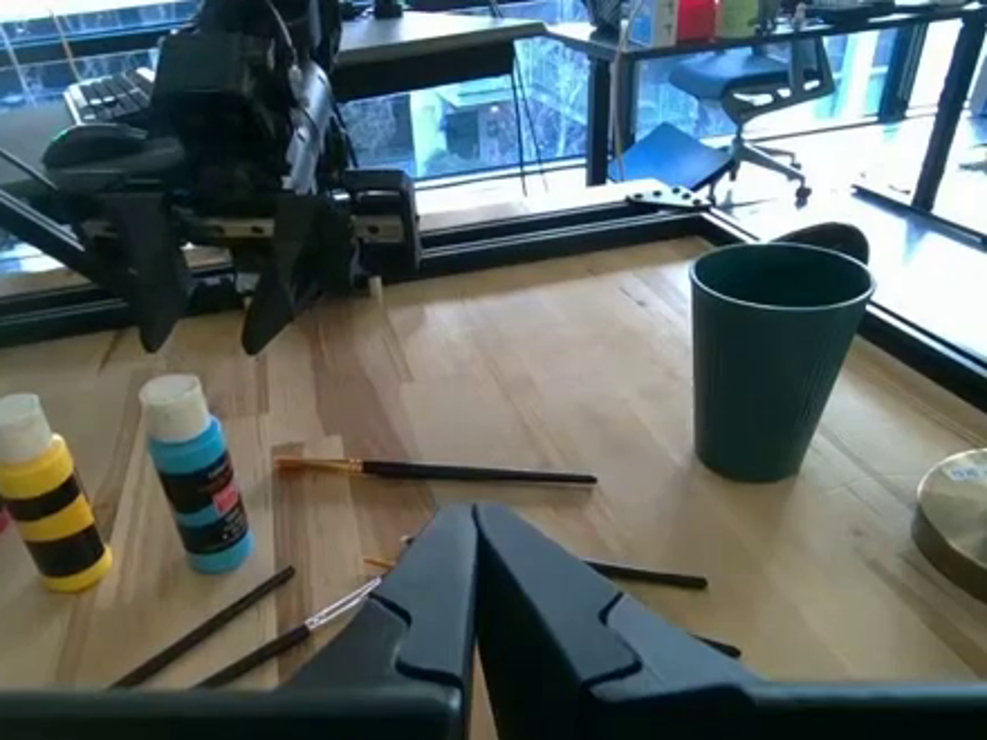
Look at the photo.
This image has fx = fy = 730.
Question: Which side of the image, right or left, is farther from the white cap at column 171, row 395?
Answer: Right.

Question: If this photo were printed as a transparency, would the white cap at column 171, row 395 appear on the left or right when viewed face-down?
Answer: Right.

